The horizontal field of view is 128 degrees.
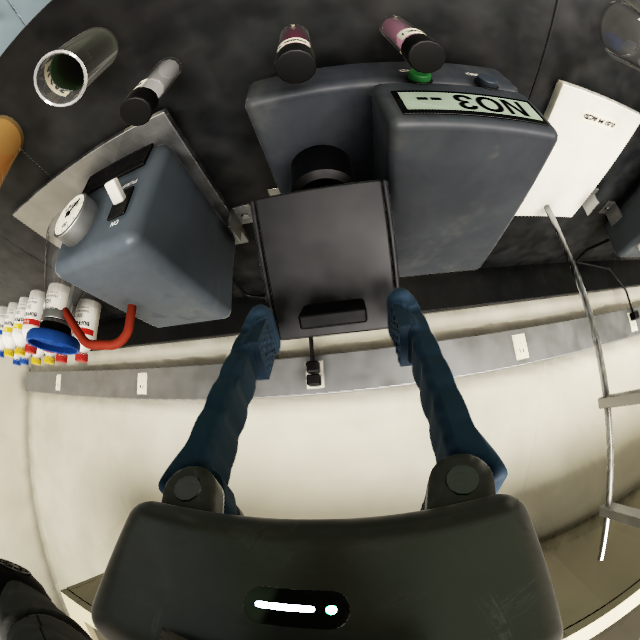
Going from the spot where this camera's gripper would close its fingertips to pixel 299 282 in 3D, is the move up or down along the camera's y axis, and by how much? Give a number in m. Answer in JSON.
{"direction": "up", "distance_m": 0.026}

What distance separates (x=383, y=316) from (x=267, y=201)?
11.2 centimetres

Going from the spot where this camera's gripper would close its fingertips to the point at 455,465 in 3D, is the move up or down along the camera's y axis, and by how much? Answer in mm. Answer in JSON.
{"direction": "down", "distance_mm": 38}

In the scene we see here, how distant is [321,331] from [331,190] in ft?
0.319

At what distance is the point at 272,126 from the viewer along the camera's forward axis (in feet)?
0.657

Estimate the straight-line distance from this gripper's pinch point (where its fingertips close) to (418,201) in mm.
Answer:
128

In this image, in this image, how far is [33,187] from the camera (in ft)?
0.750

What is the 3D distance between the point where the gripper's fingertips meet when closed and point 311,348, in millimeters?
390

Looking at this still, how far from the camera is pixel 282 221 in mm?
183

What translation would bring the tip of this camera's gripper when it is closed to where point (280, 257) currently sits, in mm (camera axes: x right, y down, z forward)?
(-34, -43, 14)

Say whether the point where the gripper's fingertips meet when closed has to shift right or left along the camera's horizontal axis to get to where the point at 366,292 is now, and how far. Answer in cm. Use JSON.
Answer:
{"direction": "right", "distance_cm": 2.4}

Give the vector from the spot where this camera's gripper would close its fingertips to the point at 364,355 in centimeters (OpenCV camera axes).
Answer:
(8.2, 7.0, 39.1)

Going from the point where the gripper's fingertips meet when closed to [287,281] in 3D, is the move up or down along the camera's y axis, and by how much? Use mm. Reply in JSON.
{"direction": "up", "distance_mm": 27}

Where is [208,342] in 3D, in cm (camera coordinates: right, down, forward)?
(-27.3, 5.5, 66.8)

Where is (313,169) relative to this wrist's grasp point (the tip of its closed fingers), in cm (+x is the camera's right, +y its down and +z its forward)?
(-1.2, -12.5, 3.8)

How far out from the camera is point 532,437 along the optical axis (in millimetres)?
479

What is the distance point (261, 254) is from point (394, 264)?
0.297ft

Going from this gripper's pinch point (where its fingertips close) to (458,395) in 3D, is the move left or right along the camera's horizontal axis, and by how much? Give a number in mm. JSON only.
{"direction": "right", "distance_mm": 41}

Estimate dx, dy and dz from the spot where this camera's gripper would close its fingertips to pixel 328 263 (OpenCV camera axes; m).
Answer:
(-0.001, -0.038, 0.012)

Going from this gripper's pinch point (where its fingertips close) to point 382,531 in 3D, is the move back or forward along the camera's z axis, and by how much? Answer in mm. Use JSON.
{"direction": "back", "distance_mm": 132}
